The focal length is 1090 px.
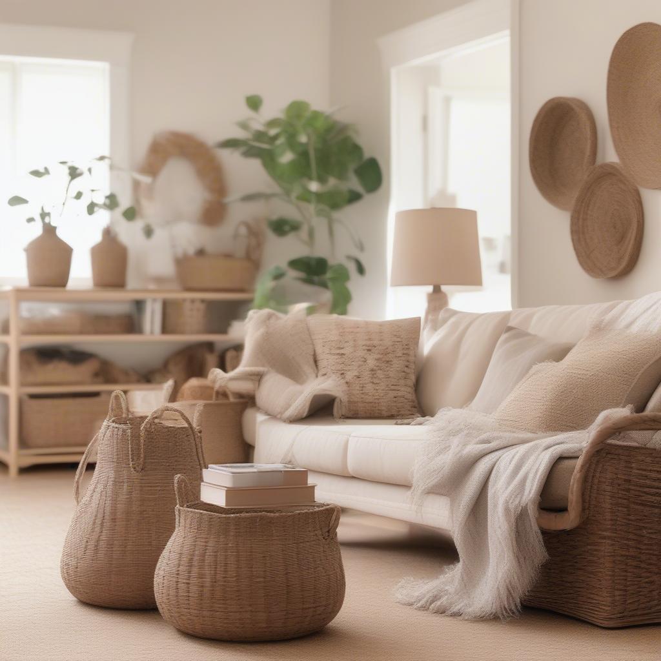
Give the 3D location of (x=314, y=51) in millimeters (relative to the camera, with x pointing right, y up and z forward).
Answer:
(-101, 1714, 6668)

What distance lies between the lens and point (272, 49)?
260 inches

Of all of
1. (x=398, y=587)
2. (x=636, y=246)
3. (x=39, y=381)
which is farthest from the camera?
(x=39, y=381)

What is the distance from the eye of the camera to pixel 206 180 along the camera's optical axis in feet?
21.0

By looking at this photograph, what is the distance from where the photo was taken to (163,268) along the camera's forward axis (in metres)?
6.33

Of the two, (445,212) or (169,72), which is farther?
(169,72)

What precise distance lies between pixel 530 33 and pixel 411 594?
2.84 metres

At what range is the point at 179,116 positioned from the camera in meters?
6.36

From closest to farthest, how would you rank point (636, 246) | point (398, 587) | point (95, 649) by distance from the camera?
point (95, 649) → point (398, 587) → point (636, 246)

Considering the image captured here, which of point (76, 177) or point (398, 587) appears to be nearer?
point (398, 587)

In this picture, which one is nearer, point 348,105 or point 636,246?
point 636,246

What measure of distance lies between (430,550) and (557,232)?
160 centimetres

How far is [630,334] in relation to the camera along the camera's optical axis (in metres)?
3.09

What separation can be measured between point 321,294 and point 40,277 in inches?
65.3

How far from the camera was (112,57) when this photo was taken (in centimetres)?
620

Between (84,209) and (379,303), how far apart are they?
1772 millimetres

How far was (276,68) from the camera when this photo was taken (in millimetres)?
6605

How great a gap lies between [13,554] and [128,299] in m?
2.51

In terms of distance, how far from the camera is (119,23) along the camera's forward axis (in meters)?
6.24

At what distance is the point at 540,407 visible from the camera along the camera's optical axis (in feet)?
9.84

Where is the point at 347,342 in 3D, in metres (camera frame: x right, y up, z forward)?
(0.07, -0.05, 4.25)

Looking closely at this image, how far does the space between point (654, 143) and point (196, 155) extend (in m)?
3.07

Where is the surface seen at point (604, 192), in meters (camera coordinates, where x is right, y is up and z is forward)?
(1.10, 0.55, 4.35)
